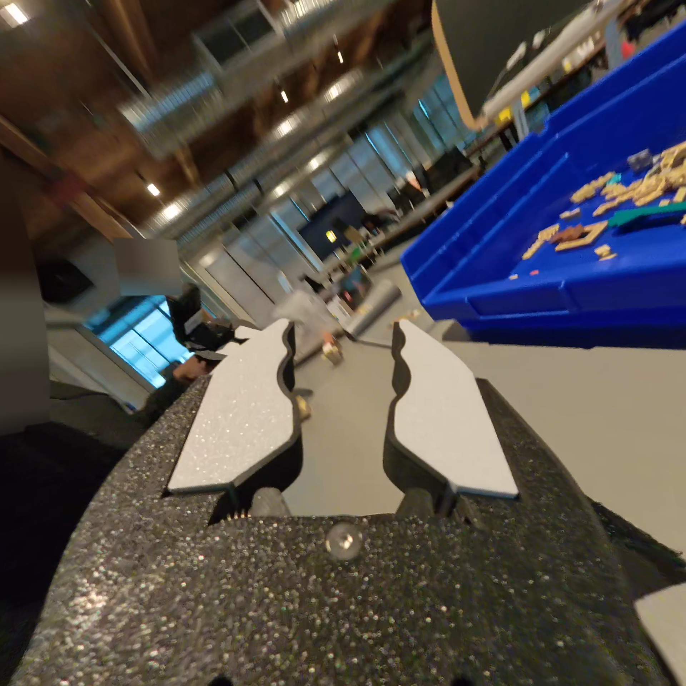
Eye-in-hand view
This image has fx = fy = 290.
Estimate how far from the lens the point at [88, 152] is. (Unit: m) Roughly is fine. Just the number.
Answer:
2.73
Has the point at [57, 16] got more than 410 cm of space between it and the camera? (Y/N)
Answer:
N
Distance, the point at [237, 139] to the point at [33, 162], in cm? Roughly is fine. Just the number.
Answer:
281
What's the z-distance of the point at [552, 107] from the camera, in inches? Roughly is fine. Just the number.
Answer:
146
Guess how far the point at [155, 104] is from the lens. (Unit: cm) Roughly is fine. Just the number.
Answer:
231
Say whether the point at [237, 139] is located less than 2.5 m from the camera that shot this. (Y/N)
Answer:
N
